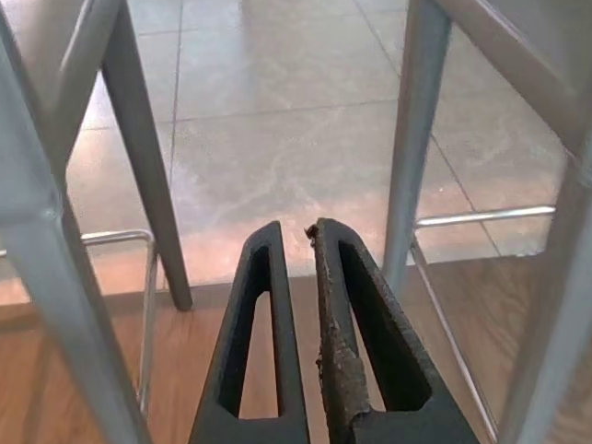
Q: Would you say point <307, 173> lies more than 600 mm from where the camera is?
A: Yes
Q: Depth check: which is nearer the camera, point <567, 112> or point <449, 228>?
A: Point <567, 112>, by the look of it.
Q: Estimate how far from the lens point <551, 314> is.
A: 427 mm, roughly.
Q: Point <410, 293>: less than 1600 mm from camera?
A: Yes
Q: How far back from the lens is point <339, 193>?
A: Around 1231 mm.
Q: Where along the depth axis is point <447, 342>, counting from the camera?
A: 930 mm or so.
